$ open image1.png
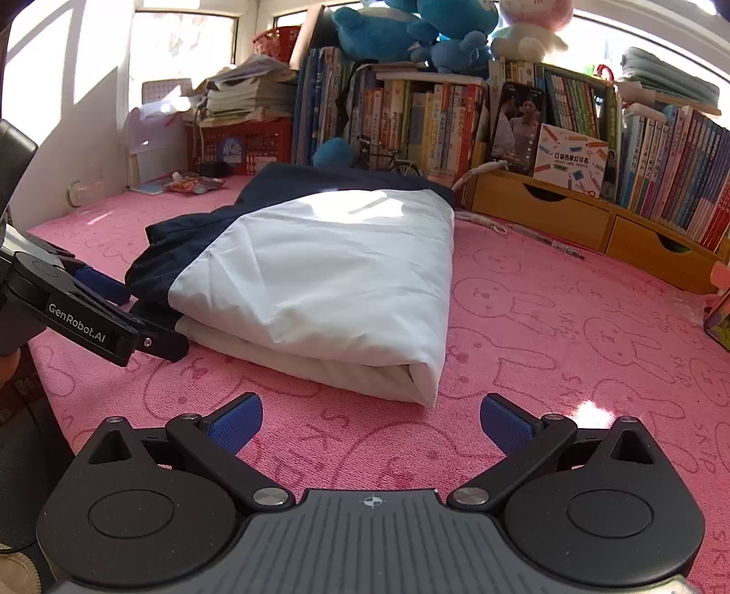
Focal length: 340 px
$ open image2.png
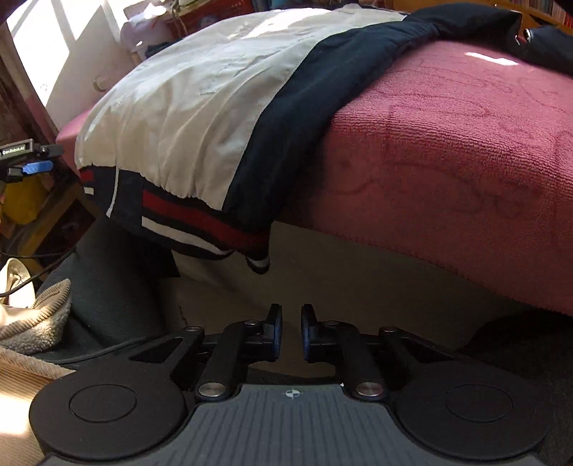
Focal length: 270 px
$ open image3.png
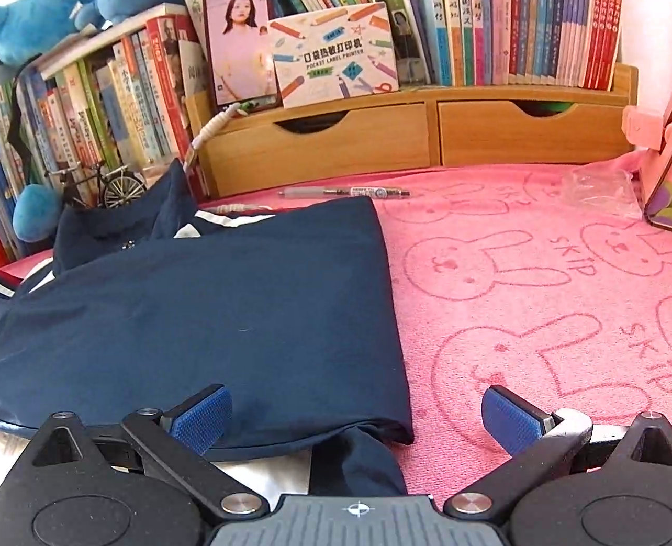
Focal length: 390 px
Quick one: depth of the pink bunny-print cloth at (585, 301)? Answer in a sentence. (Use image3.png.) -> The camera is 196 millimeters from the pink bunny-print cloth at (585, 301).
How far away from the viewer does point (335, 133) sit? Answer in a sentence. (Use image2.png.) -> It's about 104 millimeters away.
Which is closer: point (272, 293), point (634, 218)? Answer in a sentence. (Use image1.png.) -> Point (272, 293) is closer to the camera.
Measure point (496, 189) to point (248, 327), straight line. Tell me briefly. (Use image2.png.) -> Around 107 millimeters, point to point.
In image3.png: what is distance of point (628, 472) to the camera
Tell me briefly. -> Roughly 50 millimeters from the viewpoint.
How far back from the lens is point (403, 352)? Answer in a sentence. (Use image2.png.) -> It's roughly 73 millimeters from the lens.
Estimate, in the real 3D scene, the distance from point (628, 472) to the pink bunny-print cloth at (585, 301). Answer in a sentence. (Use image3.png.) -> I'd say 174 millimeters.
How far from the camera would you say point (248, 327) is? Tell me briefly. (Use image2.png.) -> Roughly 95 millimeters.
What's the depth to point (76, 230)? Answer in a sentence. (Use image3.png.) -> That's 351 millimeters.
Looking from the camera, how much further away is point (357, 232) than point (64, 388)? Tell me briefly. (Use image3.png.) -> Approximately 83 millimeters.
